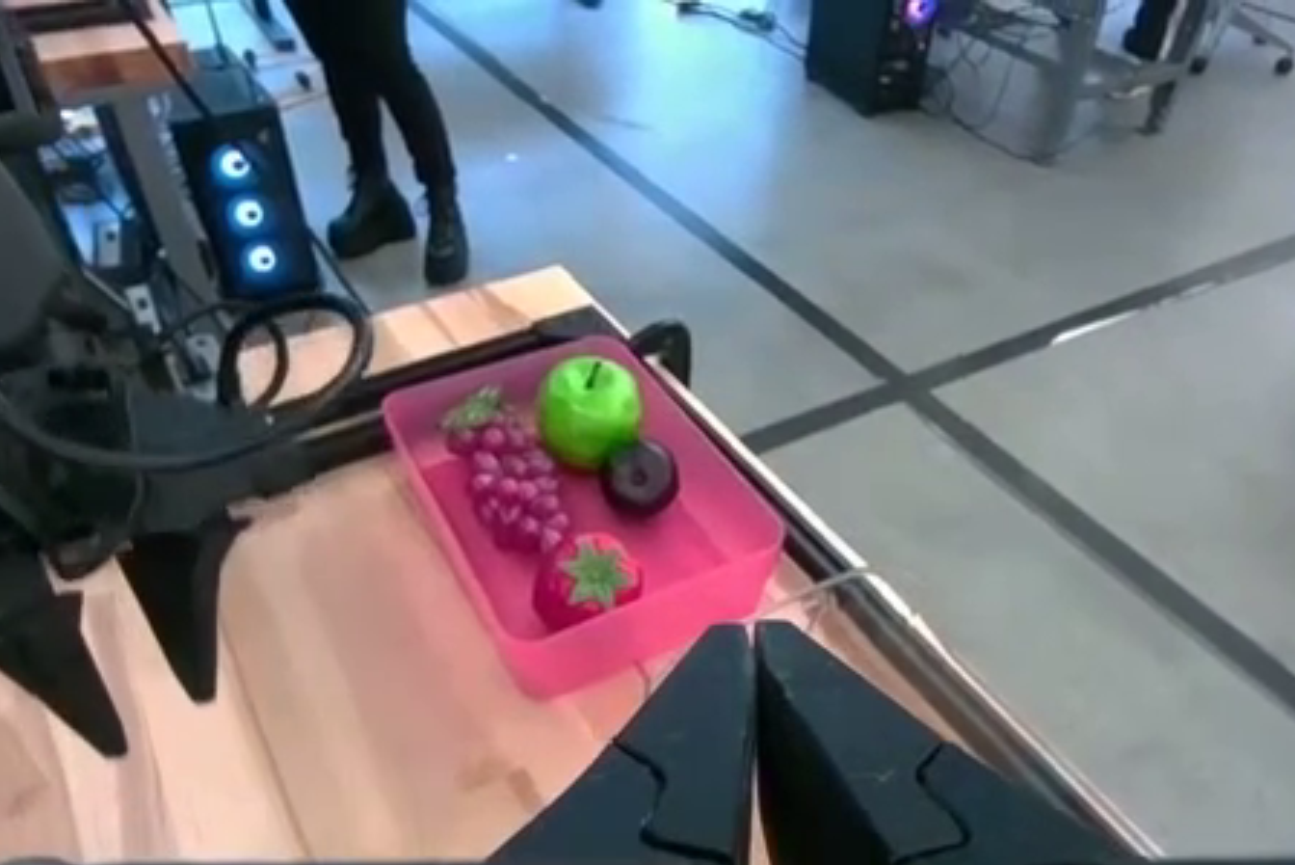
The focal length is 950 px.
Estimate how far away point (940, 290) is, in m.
2.57
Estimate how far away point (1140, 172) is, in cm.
316.4
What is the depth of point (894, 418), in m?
2.15
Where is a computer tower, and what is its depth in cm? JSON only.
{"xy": [874, 76], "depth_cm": 332.9}
